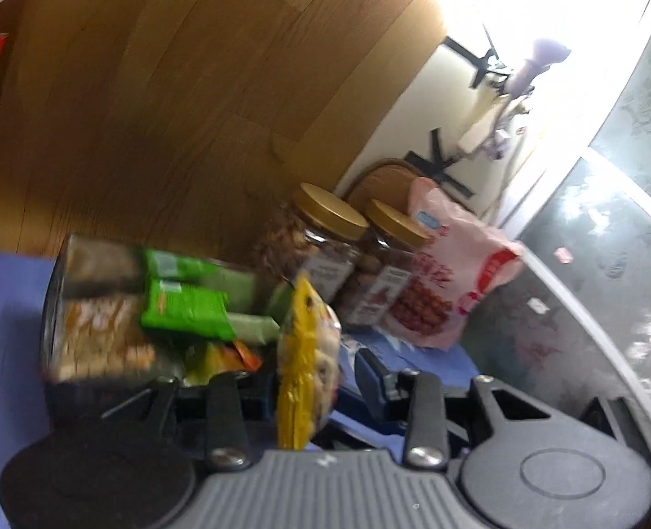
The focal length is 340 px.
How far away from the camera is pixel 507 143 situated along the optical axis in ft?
1.403

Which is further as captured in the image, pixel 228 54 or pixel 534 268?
pixel 534 268

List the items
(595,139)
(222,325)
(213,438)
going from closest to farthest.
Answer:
(213,438), (222,325), (595,139)

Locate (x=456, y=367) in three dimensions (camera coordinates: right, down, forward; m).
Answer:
(0.239, 0.186, 0.555)

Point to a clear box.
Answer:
(107, 312)

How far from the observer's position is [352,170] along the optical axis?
17.12 inches

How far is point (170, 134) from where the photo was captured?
286 millimetres

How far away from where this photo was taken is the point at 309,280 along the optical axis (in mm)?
370

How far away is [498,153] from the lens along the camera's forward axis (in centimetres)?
44.2

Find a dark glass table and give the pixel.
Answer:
(588, 330)

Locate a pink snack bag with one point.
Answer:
(453, 276)

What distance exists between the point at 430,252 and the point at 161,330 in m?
0.390

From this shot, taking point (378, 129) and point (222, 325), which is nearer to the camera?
point (222, 325)

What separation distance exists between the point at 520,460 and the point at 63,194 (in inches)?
15.10

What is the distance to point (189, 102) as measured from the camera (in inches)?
10.76

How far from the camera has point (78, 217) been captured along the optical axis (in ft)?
0.917

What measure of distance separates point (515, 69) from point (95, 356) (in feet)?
1.684

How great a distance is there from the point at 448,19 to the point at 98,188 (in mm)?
454

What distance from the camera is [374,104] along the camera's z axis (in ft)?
1.229

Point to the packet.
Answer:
[305,357]

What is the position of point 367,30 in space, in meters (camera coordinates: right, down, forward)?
(0.045, -0.251, 0.292)
